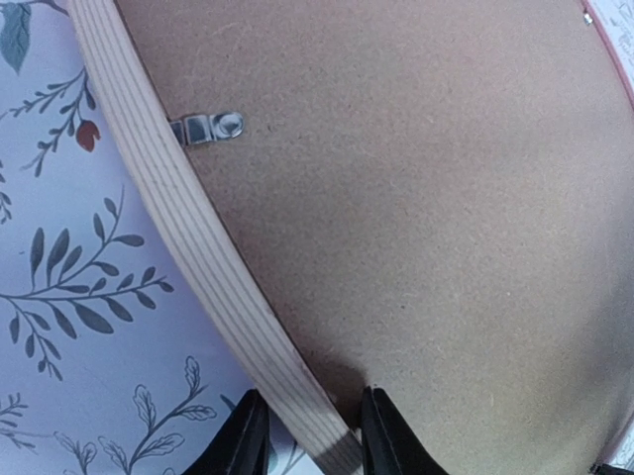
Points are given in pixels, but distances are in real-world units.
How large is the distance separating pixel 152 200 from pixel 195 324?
3.9 centimetres

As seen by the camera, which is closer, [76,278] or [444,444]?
[76,278]

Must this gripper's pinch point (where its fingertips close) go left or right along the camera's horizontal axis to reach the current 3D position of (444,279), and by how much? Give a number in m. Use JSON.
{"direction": "right", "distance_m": 0.043}

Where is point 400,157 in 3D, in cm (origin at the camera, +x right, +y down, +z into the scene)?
(2.8, -2.4, 10.4)

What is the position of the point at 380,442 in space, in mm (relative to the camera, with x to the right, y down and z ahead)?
(16, 50, 68)

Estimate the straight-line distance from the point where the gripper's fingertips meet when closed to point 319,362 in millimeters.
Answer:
13

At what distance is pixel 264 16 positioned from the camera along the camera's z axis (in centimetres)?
9.8

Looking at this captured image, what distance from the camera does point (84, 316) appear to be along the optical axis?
0.275 ft

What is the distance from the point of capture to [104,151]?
8.8cm

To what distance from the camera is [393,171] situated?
0.340ft

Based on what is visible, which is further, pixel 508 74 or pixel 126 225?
pixel 508 74

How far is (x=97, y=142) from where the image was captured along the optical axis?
0.087 metres

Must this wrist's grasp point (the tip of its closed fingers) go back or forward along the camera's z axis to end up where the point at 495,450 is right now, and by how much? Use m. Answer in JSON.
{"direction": "forward", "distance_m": 0.018}

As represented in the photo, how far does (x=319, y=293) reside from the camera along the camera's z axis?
98 millimetres

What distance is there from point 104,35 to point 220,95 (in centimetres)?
4.2

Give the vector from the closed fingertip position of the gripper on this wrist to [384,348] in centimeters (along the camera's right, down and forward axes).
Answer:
(2.2, -1.5, 0.8)

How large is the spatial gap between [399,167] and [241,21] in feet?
0.237

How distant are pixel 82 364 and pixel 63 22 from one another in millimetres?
119

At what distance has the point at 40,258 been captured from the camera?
80 mm

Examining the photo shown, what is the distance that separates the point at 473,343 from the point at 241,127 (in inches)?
4.22

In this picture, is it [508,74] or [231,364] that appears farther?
[508,74]

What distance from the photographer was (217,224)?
7.9 cm

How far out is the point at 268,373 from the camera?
0.080 m

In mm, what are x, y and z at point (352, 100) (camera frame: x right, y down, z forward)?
(12, -42, 102)

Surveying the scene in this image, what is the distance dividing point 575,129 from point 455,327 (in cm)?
11.7
